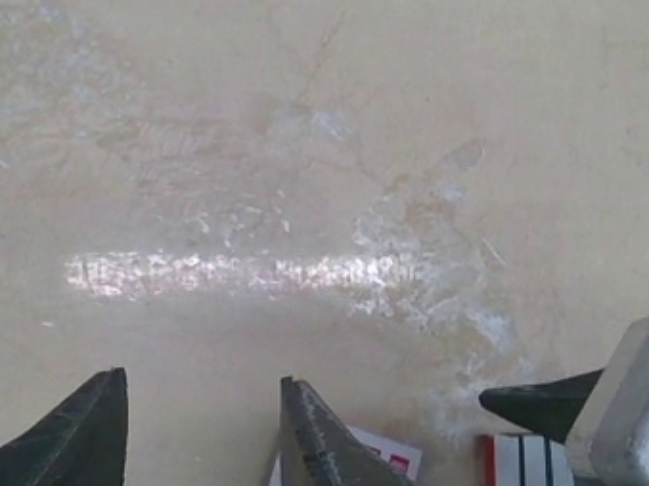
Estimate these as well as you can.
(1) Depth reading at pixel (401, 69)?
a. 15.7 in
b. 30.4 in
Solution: a.
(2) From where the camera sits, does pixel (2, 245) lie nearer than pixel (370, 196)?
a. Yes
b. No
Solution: a.
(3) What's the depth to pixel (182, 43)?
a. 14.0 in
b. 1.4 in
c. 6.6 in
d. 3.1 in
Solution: a.
